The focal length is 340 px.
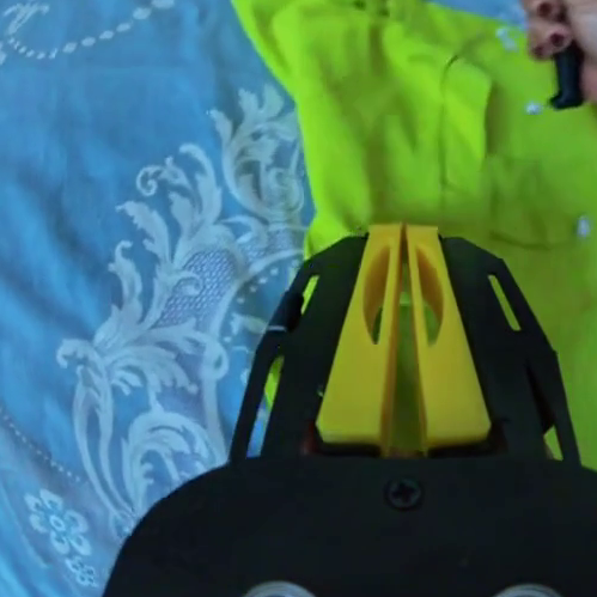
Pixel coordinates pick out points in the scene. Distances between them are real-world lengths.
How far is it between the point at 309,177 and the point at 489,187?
5.61 inches

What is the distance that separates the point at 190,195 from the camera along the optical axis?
0.19 m

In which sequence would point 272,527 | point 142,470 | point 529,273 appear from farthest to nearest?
point 529,273
point 142,470
point 272,527

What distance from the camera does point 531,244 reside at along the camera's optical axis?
0.716ft

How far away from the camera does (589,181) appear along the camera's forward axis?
0.806 feet

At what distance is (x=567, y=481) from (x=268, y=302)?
0.16 metres

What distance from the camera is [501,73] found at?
0.26 m

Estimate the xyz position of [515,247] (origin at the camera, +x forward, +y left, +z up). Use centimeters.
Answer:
(21.5, -16.3, 3.6)

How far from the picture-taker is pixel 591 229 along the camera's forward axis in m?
0.23

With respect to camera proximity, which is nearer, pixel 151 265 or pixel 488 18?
pixel 151 265

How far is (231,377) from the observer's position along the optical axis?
0.570 feet

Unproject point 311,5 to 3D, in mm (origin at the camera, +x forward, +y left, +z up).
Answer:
(200, 7, 223)

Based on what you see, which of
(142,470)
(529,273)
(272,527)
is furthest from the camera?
(529,273)

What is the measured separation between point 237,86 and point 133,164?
0.09 metres

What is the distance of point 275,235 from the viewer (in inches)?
7.52

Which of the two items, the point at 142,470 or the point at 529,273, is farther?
the point at 529,273

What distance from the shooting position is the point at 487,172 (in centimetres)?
22.0

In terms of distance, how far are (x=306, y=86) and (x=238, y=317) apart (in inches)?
5.89

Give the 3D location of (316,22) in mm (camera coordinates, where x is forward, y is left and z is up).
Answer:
(196, 1, 200)

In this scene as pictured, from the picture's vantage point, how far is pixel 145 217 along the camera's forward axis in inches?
7.18

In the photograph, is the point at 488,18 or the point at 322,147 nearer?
the point at 322,147

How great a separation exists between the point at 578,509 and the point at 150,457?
0.18 metres

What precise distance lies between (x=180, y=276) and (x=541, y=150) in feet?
1.06
